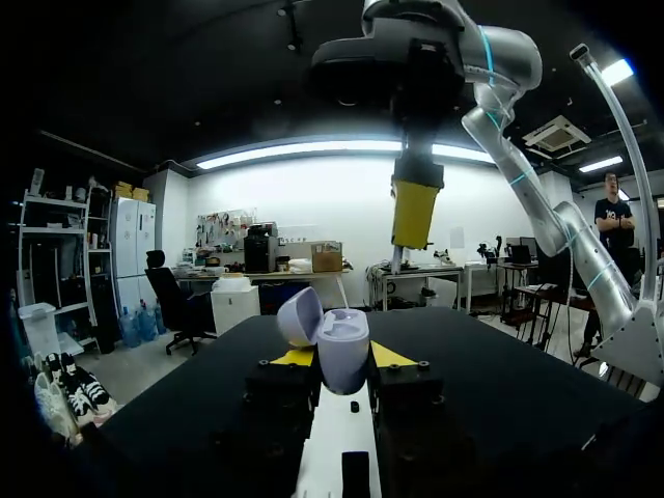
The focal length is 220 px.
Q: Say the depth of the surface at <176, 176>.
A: 275 centimeters
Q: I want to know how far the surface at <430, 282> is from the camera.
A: 307 centimeters
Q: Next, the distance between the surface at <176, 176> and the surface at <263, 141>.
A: 176 centimeters
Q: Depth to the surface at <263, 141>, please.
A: 268 centimeters
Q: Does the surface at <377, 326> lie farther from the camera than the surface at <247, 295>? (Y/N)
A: N
